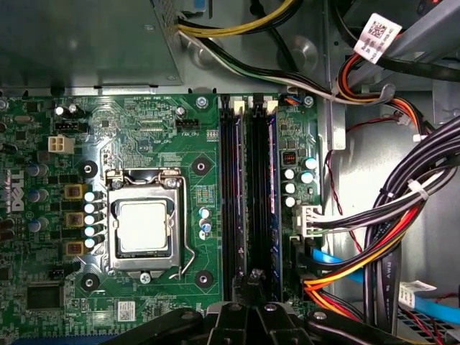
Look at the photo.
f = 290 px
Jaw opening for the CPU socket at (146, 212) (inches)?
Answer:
2.0 in
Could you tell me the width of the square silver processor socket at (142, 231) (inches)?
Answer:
1.2 in
